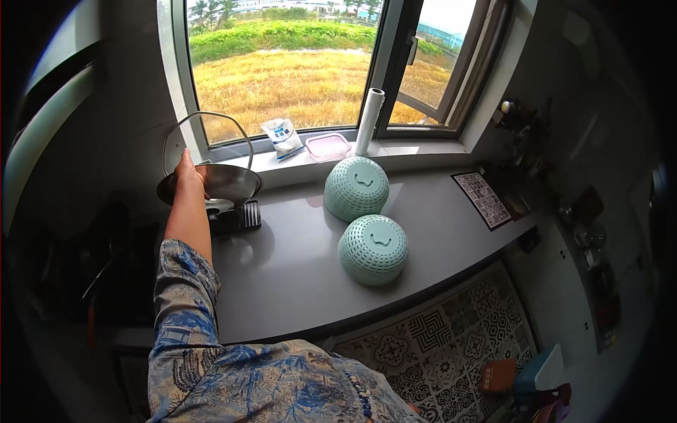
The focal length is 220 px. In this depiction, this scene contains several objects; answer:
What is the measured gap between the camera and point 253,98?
4.010m

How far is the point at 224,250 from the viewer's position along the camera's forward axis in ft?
2.368

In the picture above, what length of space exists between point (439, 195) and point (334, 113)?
2.704 metres

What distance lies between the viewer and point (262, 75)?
503.2 cm

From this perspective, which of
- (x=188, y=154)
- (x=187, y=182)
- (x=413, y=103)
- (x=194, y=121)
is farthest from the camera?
(x=413, y=103)

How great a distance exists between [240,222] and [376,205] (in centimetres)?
50.3

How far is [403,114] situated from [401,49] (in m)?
3.861

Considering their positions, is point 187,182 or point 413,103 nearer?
point 187,182

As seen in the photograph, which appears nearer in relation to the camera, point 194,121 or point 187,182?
point 187,182

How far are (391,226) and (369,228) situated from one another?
7.5 centimetres

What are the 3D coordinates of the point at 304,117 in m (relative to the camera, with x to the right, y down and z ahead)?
(-0.501, -1.689, 3.415)

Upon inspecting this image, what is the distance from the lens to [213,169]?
554mm

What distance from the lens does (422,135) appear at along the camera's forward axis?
1.138 m

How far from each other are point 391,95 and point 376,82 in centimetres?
8.4

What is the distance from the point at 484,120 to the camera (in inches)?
36.79

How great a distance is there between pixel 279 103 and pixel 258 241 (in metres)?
4.126

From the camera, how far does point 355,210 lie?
0.753m

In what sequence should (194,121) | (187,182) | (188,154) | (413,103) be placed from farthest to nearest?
(413,103), (194,121), (188,154), (187,182)

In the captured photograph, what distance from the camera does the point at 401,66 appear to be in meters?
0.674

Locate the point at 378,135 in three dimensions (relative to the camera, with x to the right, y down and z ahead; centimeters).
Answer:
(21.4, -38.8, 97.9)

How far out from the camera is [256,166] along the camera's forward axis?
0.763 meters

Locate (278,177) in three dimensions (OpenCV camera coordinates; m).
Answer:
(-0.228, -0.159, 0.867)

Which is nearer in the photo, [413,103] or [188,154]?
[188,154]
